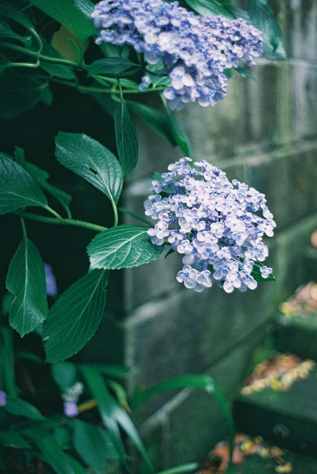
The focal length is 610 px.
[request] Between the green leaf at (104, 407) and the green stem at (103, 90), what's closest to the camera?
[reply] The green stem
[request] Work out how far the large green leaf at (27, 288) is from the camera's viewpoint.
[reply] 61.7 cm
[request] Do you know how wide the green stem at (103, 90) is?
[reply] 0.5 cm
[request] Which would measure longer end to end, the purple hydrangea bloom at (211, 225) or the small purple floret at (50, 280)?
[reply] The purple hydrangea bloom
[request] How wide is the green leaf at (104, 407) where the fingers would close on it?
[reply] 2.1 cm
